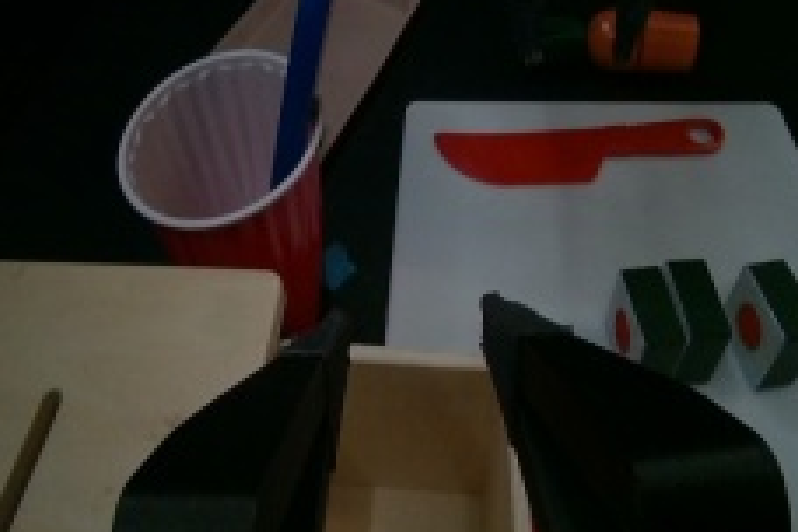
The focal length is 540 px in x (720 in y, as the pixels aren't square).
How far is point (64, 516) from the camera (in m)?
0.156
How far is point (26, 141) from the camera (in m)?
0.417
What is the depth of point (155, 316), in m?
0.191
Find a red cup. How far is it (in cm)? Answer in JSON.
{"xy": [197, 155], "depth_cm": 28.7}
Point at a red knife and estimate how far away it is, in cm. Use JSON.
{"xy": [558, 155], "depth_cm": 36.3}
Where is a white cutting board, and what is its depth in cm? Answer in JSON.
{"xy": [561, 250], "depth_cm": 32.3}
